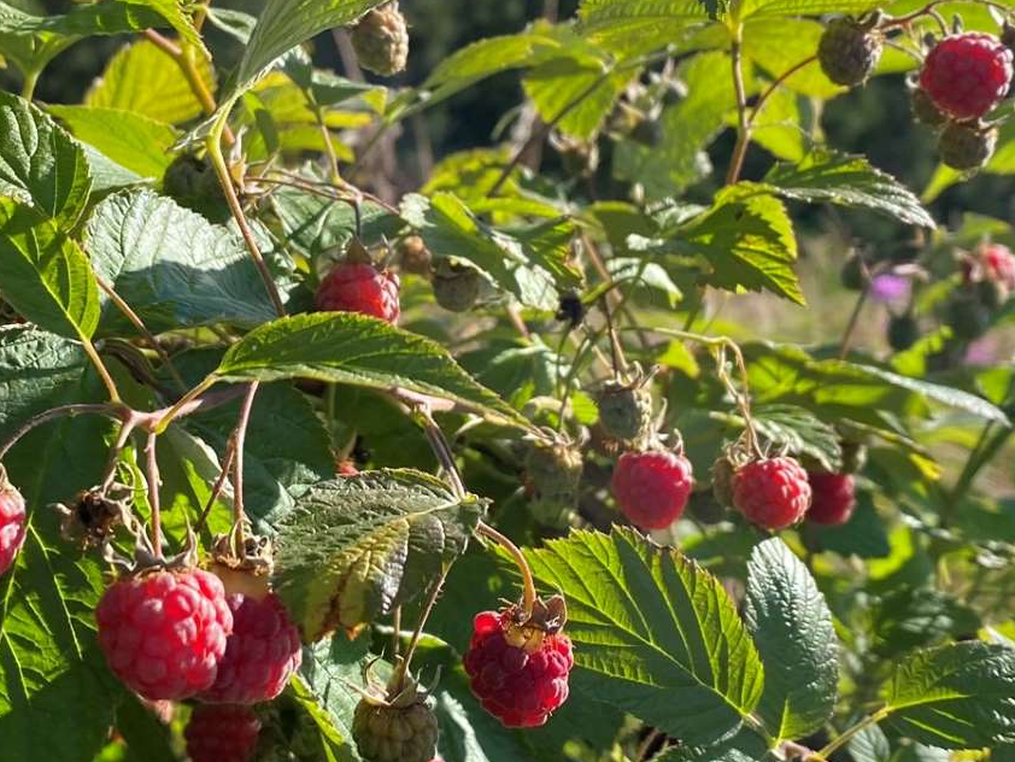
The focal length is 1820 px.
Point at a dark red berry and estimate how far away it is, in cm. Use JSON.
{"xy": [165, 631], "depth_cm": 23.2}
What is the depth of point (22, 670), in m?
0.252
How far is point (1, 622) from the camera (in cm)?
25.2
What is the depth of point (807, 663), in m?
0.315
